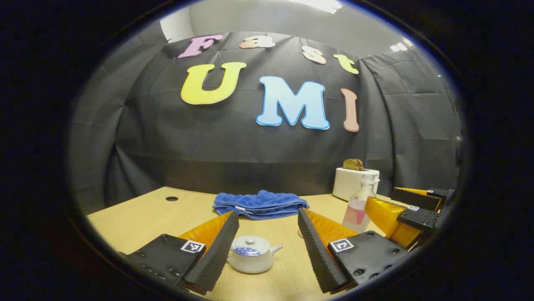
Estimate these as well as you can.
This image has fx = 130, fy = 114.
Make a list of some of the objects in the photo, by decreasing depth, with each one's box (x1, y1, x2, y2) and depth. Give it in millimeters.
brown letter I: [341, 88, 359, 132], 644 mm
blue letter M: [257, 76, 330, 130], 620 mm
yellow letter U: [181, 62, 246, 105], 547 mm
white toaster: [332, 168, 380, 201], 523 mm
blue towel: [213, 190, 310, 220], 438 mm
clear plastic bottle: [342, 174, 376, 234], 176 mm

